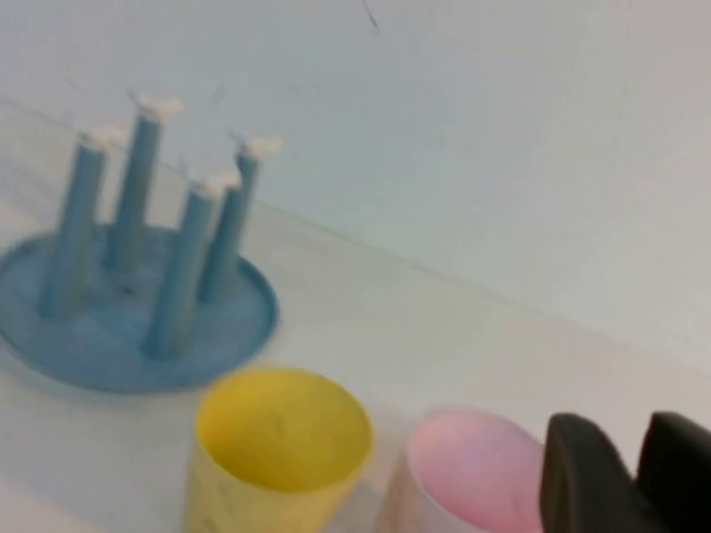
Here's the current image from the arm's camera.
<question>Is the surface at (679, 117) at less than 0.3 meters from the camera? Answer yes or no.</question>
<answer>No</answer>
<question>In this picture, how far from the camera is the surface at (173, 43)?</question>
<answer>The surface at (173, 43) sits about 0.578 meters away.</answer>
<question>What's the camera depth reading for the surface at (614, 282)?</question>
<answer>Roughly 0.591 meters.</answer>
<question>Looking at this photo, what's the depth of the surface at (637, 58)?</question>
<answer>0.503 meters.</answer>
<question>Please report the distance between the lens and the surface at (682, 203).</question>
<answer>0.545 meters, roughly.</answer>
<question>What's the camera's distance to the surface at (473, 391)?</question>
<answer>0.484 meters.</answer>
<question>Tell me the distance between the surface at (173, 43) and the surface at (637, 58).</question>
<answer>~0.372 meters</answer>
